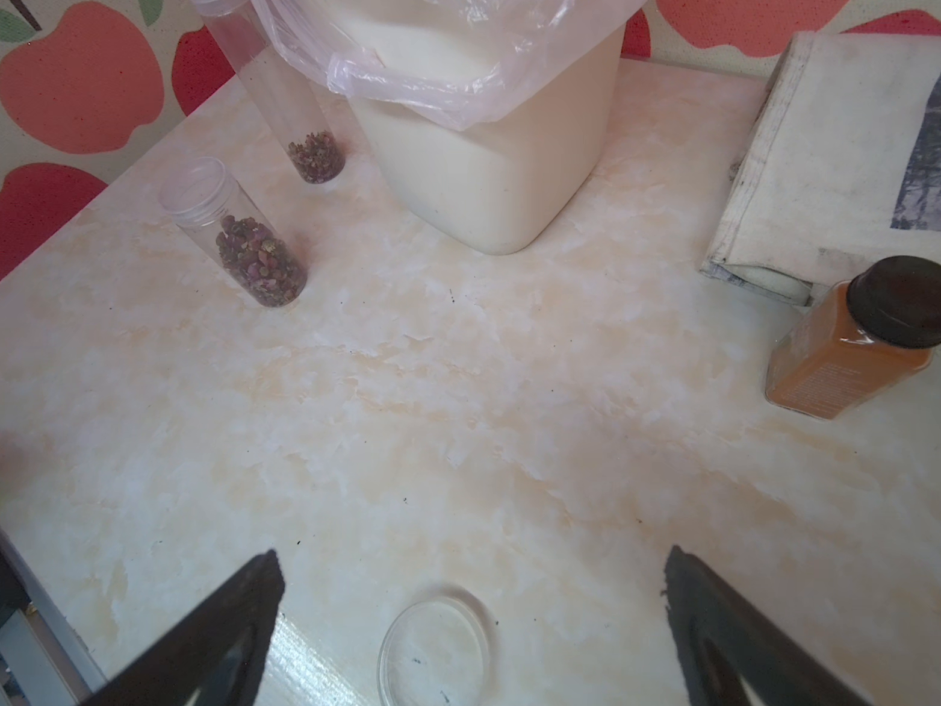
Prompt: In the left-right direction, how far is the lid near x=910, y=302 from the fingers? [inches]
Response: right: 8.2 in

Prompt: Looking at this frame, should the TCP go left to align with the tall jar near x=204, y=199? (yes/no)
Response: yes

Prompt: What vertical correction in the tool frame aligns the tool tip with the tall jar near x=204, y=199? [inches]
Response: up: 1.8 in

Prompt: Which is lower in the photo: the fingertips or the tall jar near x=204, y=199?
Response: the fingertips

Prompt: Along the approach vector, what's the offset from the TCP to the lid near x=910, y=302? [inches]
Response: 4.7 in

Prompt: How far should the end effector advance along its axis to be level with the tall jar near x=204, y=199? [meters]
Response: 0.248 m

